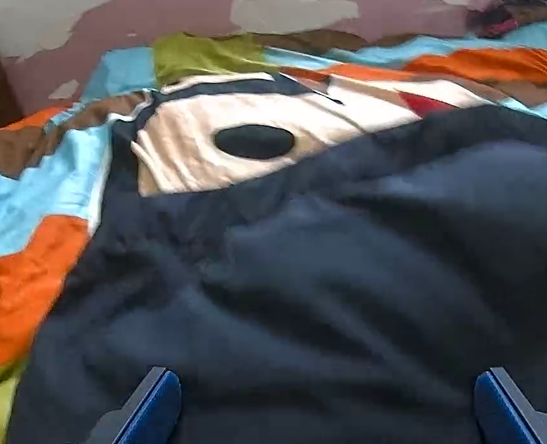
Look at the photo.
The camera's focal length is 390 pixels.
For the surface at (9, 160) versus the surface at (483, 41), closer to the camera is the surface at (9, 160).
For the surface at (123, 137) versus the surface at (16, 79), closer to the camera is the surface at (123, 137).
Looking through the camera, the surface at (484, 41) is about 31 inches away.
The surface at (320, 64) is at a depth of 30 inches.
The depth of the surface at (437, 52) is 31 inches.
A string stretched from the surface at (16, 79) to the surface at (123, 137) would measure 42 inches.
